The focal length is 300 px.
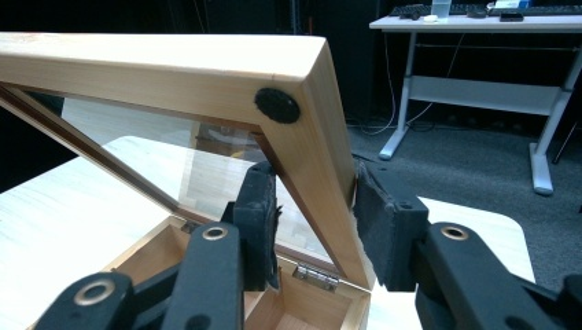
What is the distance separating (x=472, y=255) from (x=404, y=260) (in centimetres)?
1.9

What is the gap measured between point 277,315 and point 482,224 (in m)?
0.299

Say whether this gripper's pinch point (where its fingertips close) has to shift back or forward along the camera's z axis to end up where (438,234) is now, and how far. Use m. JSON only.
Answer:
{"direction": "back", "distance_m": 0.045}

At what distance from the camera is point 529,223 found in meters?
1.193

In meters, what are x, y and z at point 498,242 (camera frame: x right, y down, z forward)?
(0.260, 0.097, 0.370)

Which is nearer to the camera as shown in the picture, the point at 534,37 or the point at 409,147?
the point at 534,37

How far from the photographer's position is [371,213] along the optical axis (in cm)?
8.7

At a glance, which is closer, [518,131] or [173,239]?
[173,239]

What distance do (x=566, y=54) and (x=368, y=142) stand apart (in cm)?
98.8

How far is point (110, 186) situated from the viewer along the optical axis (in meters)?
0.524

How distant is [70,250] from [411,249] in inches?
18.35

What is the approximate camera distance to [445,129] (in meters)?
1.922

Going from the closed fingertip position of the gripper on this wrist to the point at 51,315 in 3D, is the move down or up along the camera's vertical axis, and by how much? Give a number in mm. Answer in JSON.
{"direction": "down", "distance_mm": 18}

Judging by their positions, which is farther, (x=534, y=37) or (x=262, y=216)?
(x=534, y=37)

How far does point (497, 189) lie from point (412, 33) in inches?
33.73

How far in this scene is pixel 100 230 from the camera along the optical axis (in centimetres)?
42.7

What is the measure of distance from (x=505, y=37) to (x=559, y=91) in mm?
352

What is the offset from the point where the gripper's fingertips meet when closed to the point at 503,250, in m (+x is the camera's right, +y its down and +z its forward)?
(0.249, 0.098, 0.246)

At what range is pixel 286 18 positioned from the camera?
5.990 feet

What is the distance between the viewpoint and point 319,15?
1808 millimetres

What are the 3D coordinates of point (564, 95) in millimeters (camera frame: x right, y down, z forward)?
(1274, -321, 1377)

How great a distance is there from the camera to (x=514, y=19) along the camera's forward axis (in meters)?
1.141

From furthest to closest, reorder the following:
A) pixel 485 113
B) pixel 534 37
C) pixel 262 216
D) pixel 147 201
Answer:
pixel 485 113, pixel 534 37, pixel 147 201, pixel 262 216

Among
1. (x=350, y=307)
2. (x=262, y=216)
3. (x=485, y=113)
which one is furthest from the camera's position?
(x=485, y=113)

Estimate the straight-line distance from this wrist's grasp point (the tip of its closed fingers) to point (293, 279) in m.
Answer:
0.172

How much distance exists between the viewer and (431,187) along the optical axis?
142.6 cm

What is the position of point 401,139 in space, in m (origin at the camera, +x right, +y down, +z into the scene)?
(0.669, -0.151, 1.797)
